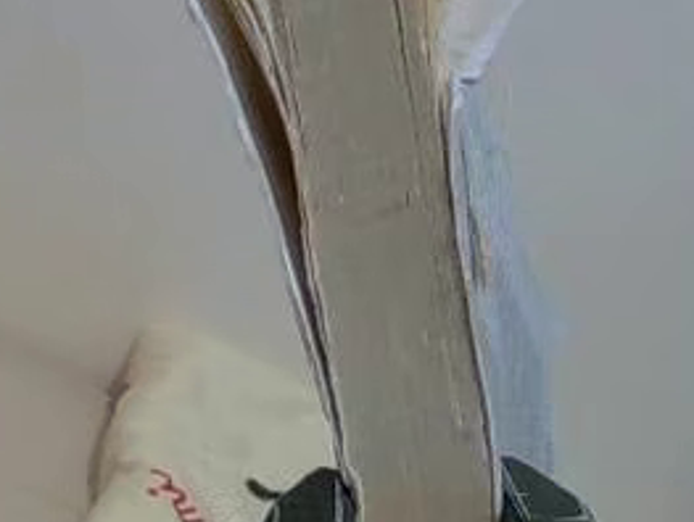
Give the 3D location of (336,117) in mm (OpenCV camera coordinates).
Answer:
(-1, -15, 113)

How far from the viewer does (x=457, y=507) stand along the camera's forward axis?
0.092 meters

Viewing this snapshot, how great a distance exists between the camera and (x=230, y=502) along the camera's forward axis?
2.276 ft

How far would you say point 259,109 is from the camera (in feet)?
0.390

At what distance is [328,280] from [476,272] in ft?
0.048

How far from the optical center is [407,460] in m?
0.095

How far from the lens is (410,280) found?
0.338 feet

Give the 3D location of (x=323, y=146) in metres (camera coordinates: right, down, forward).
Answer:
(-0.002, -0.012, 0.112)

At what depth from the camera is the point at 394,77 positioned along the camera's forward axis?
114mm

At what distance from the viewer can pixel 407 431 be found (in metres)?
0.096

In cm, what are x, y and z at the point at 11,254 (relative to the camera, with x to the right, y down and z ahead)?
(-25.6, -0.5, 81.9)

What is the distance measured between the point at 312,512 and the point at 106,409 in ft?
2.475

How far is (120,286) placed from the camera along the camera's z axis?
0.831m

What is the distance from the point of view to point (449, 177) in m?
0.108
